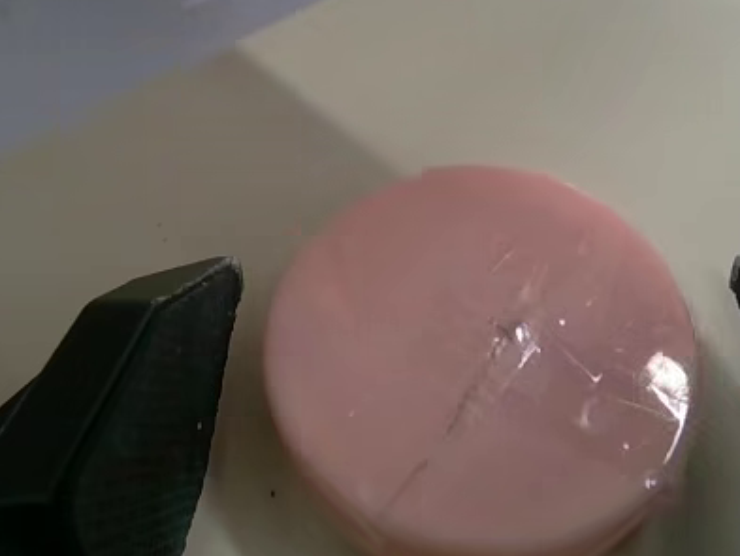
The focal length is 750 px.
Input: Does the pale-pink makeup sponge near [482, 357] measure wider than 20 millimetres across? True or false?
Output: True.
Input: Depth of the pale-pink makeup sponge near [482, 357] from the viewer? Measure in millimetres.
Output: Its depth is about 86 millimetres.
